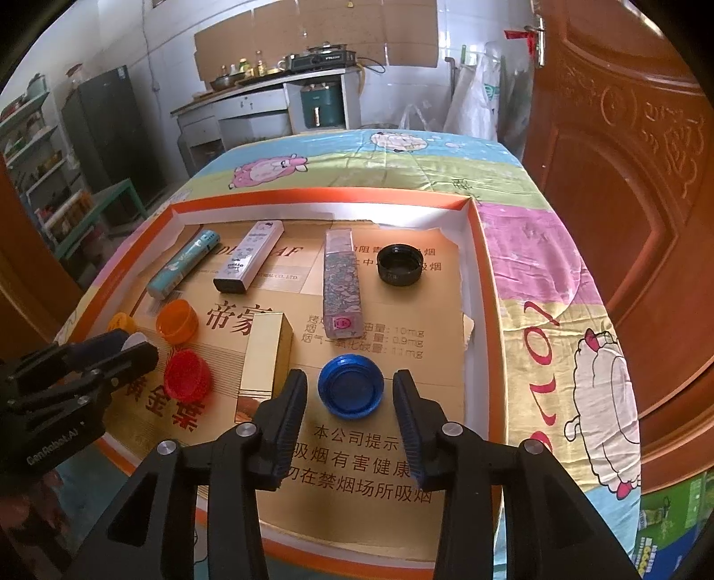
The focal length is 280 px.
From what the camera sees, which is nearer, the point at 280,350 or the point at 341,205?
the point at 280,350

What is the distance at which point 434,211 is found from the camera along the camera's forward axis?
0.197 meters

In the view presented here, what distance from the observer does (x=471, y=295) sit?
0.156 m

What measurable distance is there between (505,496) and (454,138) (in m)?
0.481

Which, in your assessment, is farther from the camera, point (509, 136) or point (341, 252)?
point (509, 136)

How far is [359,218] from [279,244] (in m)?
0.068

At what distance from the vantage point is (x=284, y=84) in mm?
1087

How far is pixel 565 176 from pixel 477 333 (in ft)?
2.180

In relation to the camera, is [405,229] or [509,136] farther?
[509,136]

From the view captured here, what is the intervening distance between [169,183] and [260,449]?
3.056m

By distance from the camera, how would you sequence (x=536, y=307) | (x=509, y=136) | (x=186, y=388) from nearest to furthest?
(x=186, y=388) → (x=536, y=307) → (x=509, y=136)

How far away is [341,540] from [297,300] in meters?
0.138

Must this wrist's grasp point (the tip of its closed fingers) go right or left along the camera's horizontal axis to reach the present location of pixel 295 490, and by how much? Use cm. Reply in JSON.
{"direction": "left", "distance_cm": 2.7}

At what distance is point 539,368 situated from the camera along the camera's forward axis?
13.0 cm

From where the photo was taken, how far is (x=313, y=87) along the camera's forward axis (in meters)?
1.193

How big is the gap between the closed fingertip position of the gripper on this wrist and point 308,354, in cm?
3.2

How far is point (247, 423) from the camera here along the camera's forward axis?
79 mm

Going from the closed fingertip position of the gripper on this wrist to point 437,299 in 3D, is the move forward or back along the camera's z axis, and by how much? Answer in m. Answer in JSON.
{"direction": "forward", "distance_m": 0.035}

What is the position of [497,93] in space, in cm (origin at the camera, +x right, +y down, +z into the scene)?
(66.4, -97.1, 84.4)

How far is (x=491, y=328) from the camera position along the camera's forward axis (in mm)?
122

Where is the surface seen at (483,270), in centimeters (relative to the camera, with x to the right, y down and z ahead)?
(7.6, -2.1, 14.5)

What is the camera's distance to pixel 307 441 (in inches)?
4.71

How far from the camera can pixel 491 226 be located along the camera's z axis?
215mm

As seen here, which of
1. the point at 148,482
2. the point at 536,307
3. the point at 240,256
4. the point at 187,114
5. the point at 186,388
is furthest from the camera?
the point at 187,114

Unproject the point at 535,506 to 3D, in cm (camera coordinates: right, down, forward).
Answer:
(4.5, 5.0, 4.3)

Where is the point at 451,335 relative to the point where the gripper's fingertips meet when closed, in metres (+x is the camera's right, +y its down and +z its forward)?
(0.055, -0.020, 0.018)

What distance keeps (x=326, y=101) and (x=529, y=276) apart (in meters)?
1.590
